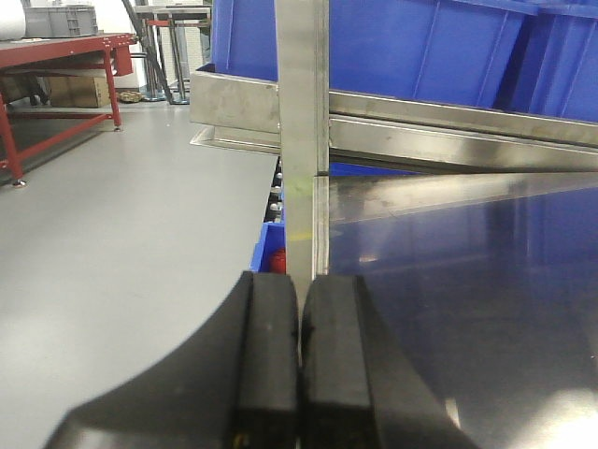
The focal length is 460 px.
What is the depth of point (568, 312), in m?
0.334
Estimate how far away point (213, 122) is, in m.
0.655
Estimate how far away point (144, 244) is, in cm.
184.4
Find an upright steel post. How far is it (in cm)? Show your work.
Location: (304, 140)
Edges: (280, 152), (328, 152)
Size in the image = 328 - 280 = 48 px
Actual size ≈ 6.3 cm
Distance = focal length × actual size / size in the image = 460 × 6.3 / 48 = 60.4 cm
